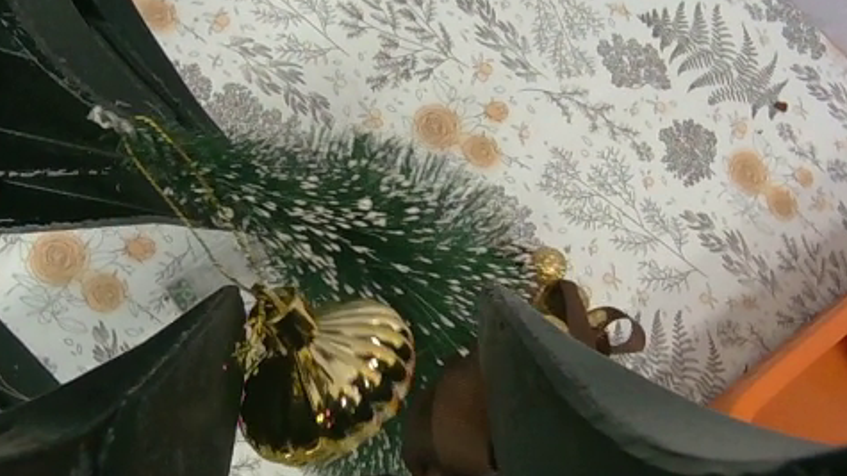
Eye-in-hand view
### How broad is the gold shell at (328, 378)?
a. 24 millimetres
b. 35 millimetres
b.

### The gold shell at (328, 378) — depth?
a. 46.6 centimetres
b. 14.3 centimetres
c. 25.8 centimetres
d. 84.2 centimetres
b.

